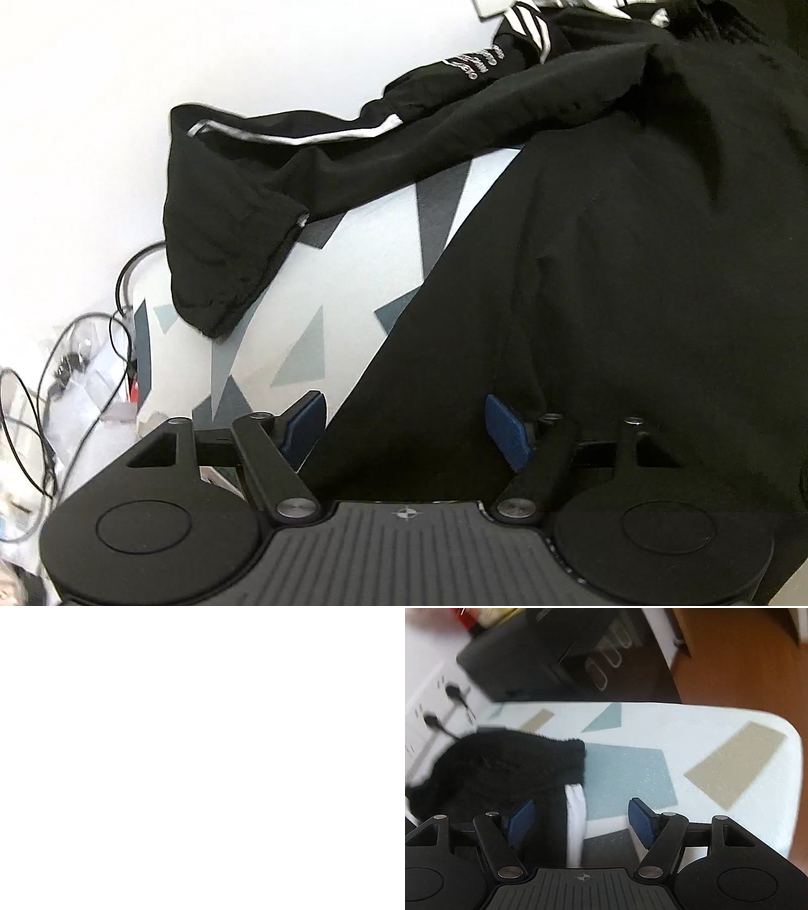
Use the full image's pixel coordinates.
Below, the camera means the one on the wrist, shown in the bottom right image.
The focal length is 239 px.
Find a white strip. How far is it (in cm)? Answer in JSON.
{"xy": [576, 820], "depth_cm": 18.0}
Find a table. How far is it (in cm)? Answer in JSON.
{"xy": [735, 753], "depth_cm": 15.2}
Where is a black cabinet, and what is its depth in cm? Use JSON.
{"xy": [567, 645], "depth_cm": 33.6}
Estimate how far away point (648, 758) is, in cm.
19.6
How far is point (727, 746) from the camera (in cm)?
15.9
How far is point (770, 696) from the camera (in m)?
0.793
